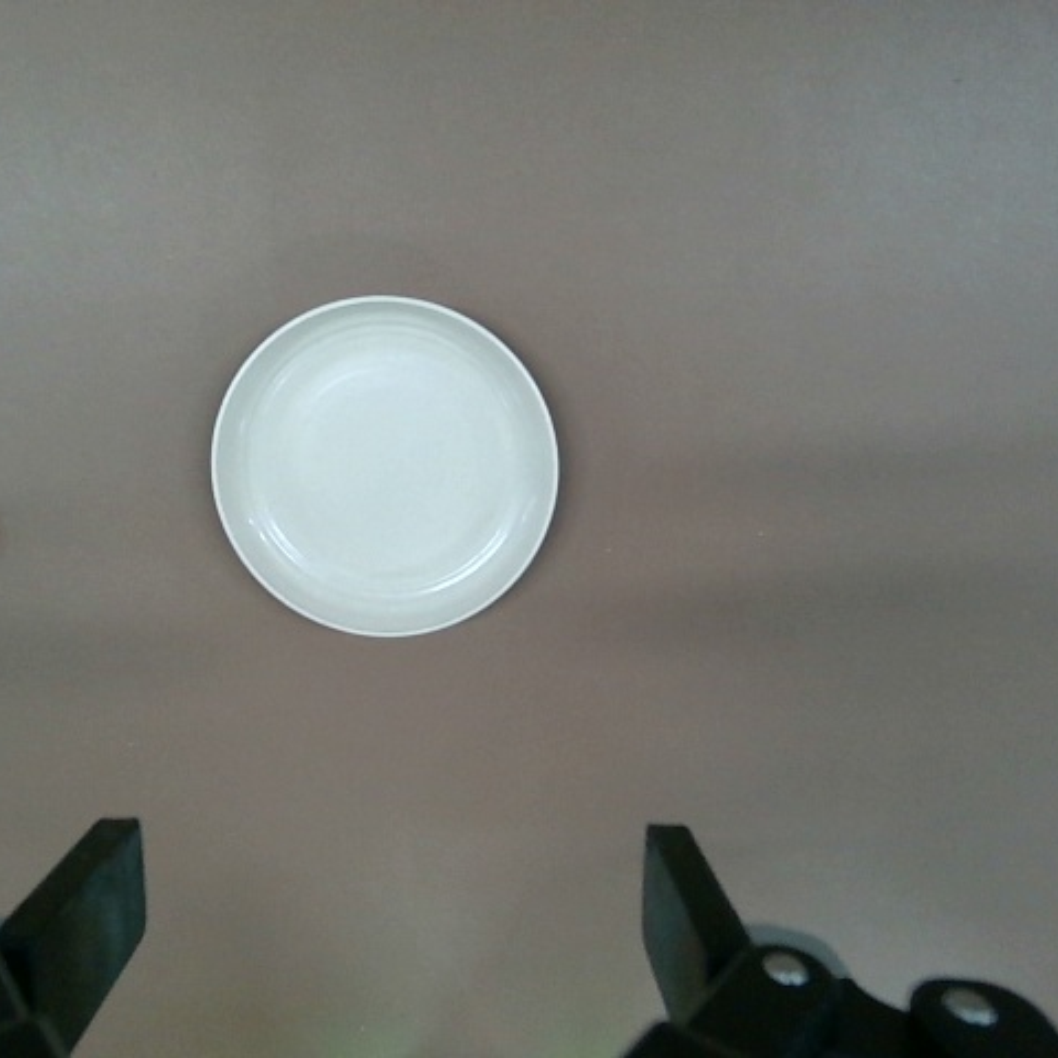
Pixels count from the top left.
1. Give the depth of the plate relative to the camera.
50.4 cm.
2. Would the plate make it through a 30 cm-wide passage? (yes/no)
Yes.
